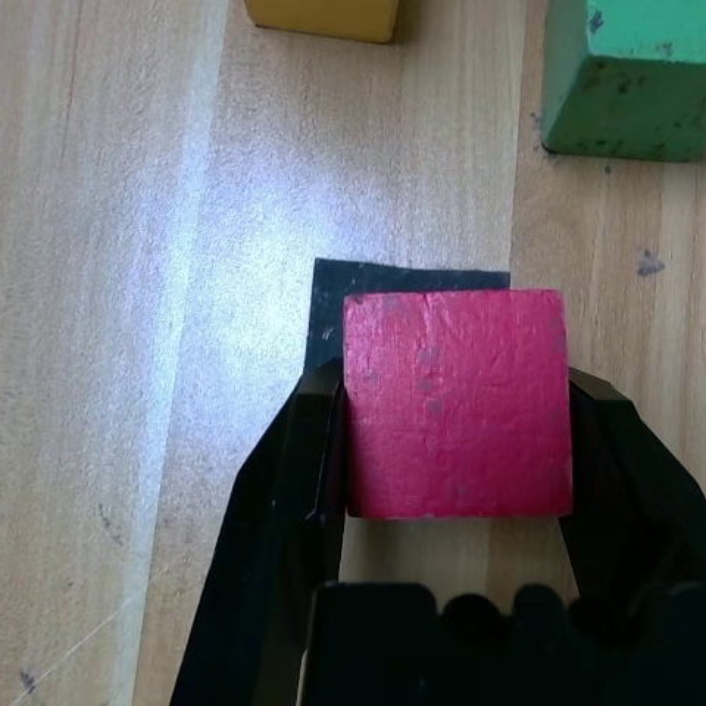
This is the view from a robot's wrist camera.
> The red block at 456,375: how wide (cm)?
4.1 cm
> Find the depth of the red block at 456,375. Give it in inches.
4.3 in
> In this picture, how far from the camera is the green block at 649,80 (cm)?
12.5 cm
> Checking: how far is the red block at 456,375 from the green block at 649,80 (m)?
0.079 m
